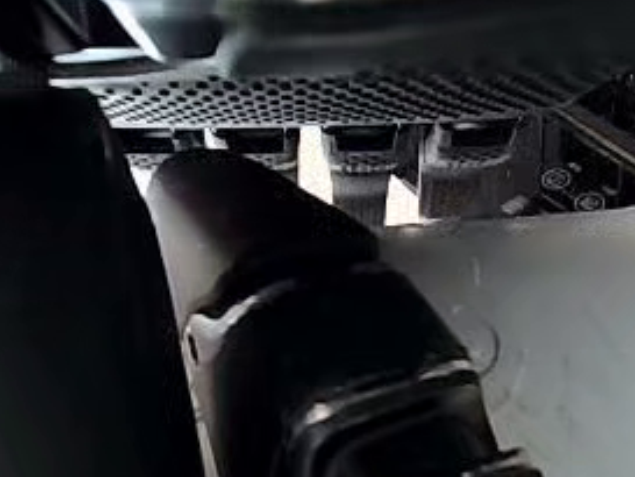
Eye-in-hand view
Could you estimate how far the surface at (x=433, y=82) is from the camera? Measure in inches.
3.1 inches
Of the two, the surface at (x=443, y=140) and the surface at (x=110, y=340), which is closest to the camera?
The surface at (x=110, y=340)
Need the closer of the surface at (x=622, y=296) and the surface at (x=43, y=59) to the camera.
The surface at (x=43, y=59)
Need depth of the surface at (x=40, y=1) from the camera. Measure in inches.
2.2 inches
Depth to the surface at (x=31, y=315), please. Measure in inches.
2.1 inches
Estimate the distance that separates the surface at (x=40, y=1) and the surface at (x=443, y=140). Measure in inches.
2.6 inches
